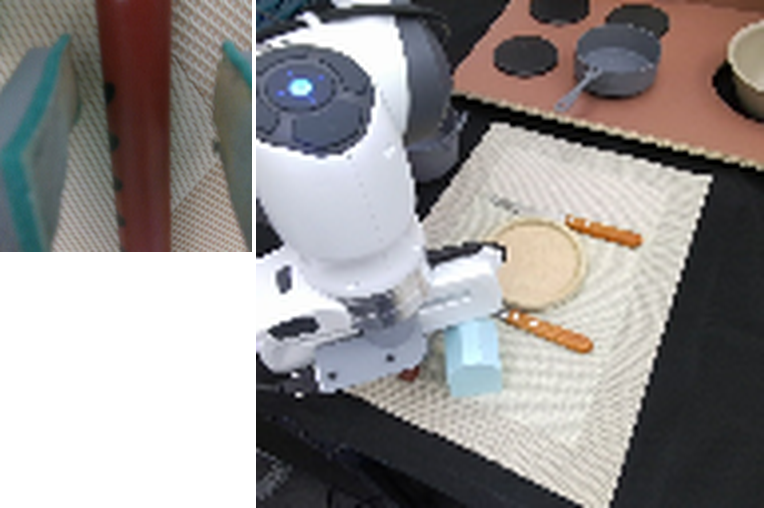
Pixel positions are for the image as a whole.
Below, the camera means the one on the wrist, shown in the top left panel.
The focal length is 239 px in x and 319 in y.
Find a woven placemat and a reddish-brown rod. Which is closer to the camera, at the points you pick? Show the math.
Woven placemat: at (197, 148), depth ~ 10.6 cm
Reddish-brown rod: at (136, 118), depth ~ 7.7 cm
Depths: 7.7 < 10.6
Closer: reddish-brown rod
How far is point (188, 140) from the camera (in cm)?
10.5
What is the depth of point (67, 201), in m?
0.121
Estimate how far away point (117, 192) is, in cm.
9.3
